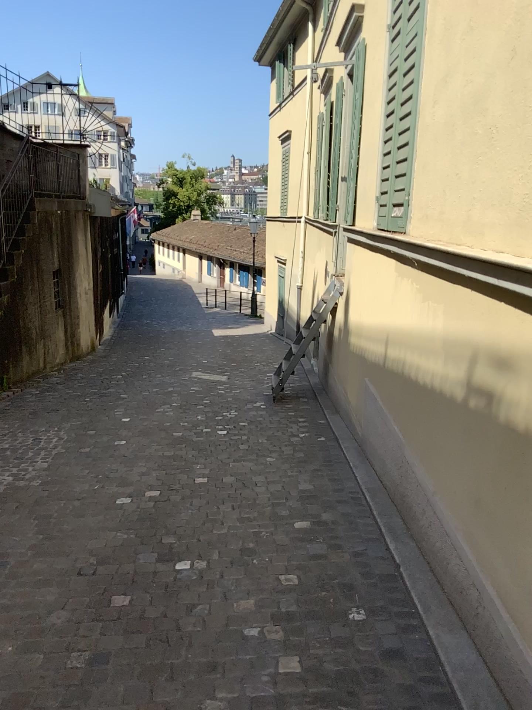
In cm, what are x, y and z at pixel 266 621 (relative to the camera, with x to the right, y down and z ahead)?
(0, 111, 246)

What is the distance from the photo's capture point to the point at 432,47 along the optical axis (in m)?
3.06

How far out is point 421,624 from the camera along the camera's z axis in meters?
2.41

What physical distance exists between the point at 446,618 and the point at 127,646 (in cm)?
127

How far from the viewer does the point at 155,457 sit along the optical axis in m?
4.71

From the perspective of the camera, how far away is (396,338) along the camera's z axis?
369 centimetres

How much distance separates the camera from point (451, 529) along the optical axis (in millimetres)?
2480

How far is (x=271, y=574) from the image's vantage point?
9.34 ft

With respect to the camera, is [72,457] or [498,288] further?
[72,457]

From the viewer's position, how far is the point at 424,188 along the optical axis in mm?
3164

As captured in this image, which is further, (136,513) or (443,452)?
(136,513)

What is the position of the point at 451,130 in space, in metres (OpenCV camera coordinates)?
(0.84, -1.01, 2.71)

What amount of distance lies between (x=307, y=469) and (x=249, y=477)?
48 centimetres

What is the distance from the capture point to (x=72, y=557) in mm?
3074

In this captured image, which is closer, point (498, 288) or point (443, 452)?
point (498, 288)

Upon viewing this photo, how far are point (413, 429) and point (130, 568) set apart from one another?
5.37 feet

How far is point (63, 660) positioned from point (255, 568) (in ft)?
3.20

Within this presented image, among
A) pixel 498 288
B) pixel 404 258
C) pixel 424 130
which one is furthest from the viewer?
pixel 404 258

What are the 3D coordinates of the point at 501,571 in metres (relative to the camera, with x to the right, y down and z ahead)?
(0.79, 0.74, 2.01)

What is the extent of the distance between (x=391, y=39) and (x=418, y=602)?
3342 millimetres

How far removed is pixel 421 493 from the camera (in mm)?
2971

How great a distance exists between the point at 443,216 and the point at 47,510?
2.89 metres

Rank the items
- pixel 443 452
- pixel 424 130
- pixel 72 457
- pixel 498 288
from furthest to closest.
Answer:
1. pixel 72 457
2. pixel 424 130
3. pixel 443 452
4. pixel 498 288
